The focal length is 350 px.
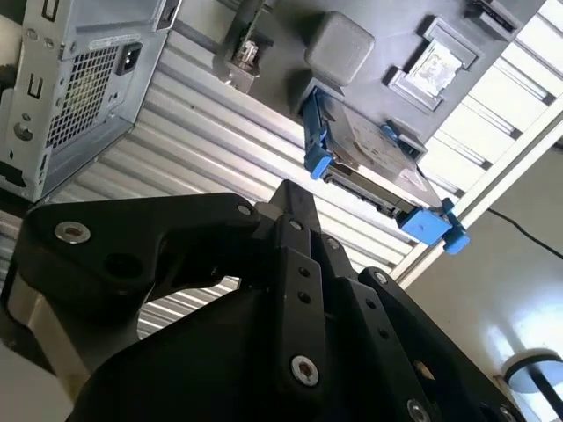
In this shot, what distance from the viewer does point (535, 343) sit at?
1686mm

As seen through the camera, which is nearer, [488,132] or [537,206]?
[488,132]

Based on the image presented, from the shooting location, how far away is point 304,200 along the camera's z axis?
0.472ft

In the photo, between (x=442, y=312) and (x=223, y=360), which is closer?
(x=223, y=360)

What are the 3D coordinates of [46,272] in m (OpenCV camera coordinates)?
(-0.045, 0.012, 0.066)

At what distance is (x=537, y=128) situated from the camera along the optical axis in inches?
13.58

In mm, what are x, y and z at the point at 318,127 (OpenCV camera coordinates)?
(25, -55, 228)

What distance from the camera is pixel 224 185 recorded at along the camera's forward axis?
0.384m

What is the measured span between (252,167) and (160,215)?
28.7cm

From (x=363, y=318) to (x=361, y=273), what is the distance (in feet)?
0.105

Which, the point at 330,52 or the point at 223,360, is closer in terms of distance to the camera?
the point at 223,360

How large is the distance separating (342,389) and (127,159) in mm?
355

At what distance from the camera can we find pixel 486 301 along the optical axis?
1.505m

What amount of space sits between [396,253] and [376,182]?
24.8cm

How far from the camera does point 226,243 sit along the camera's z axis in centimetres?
9.6

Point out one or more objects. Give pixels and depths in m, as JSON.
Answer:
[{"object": "disk", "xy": [369, 162], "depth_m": 0.223}]

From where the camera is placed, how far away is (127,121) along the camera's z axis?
1.088 ft

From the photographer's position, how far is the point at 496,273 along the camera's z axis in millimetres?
1419
